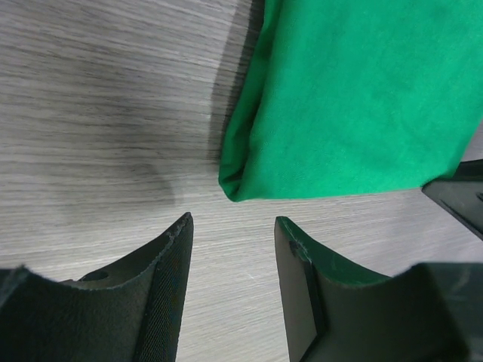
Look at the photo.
Is the green cloth at <361, 101> further left than the gripper is? No.
How much distance separates the camera from the green cloth at <361, 101>? Round it. The depth is 16 cm.
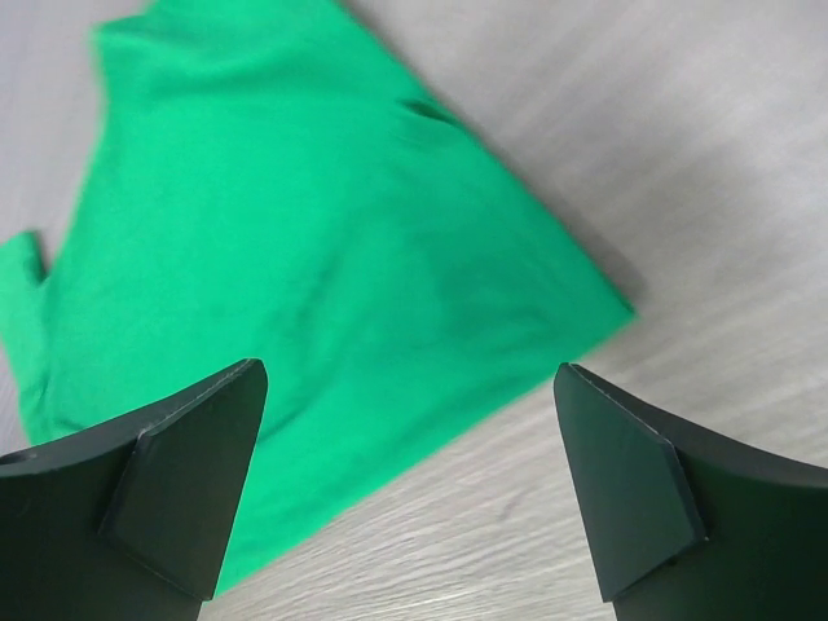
Is the green cloth at <289, 210> further left than the gripper is? Yes.
How much distance separates the camera from the green cloth at <289, 210>? Round it. The depth is 27 cm.
